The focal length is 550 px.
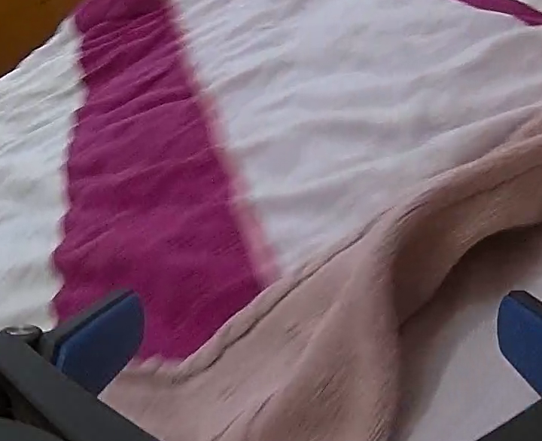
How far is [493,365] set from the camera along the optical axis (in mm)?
185

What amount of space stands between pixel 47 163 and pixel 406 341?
0.561m

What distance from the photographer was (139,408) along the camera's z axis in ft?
0.910

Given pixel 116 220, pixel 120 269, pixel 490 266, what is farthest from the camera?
pixel 116 220

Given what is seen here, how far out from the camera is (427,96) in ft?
0.959

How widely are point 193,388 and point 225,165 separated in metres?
0.175

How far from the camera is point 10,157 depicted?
0.763m

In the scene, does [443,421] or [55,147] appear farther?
[55,147]

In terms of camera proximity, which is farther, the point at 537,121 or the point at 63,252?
the point at 63,252

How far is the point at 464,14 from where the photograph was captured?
1.056 ft

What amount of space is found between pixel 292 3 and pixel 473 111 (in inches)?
12.56

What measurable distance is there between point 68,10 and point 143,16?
1494 mm

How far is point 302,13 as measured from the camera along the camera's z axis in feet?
1.621

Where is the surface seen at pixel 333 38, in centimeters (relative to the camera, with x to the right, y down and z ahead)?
(4.7, -13.9, 41.4)

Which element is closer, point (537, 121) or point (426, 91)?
point (537, 121)

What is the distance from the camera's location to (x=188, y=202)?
39.1 centimetres

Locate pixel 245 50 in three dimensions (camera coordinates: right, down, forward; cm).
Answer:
(-2.5, -16.1, 51.8)

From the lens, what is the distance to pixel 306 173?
0.320m

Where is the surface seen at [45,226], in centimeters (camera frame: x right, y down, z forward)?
(-22.7, 1.0, 53.5)

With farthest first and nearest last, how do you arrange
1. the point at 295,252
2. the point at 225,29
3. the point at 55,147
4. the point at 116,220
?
the point at 55,147
the point at 225,29
the point at 116,220
the point at 295,252

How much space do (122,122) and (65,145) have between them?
112mm

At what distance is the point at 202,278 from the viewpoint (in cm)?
31.4

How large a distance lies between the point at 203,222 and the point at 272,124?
0.279ft
